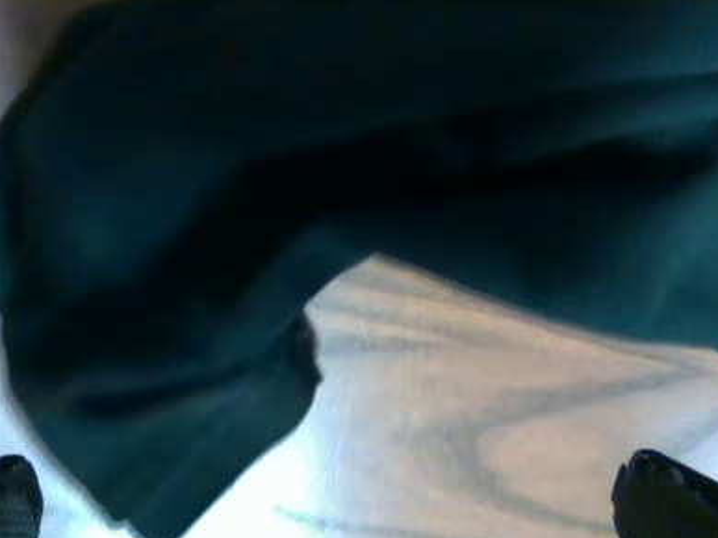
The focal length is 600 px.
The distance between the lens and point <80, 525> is 18 cm.
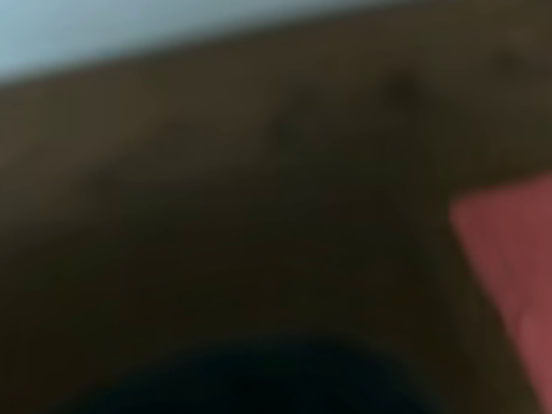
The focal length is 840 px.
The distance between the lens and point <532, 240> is 54 cm.
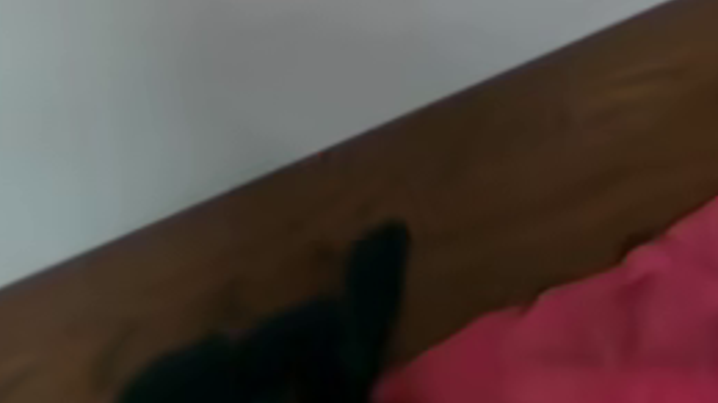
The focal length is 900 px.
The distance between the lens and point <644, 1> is 70 cm.
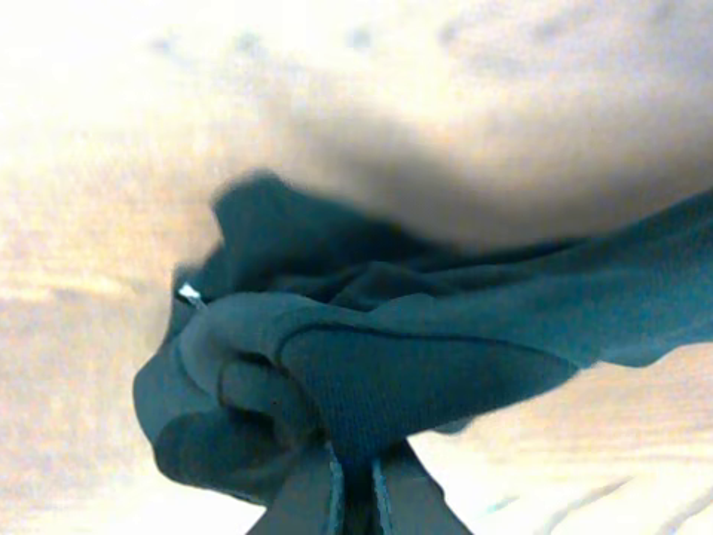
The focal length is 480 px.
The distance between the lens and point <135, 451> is 35 cm.
